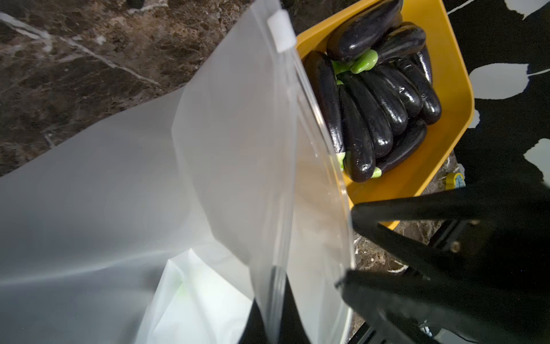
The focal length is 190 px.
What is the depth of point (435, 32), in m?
0.339
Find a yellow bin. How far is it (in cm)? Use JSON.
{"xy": [405, 181], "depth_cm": 29.9}
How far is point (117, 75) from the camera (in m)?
0.201
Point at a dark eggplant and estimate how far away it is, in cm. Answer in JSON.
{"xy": [369, 109], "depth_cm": 28.4}
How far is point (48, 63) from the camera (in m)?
0.180
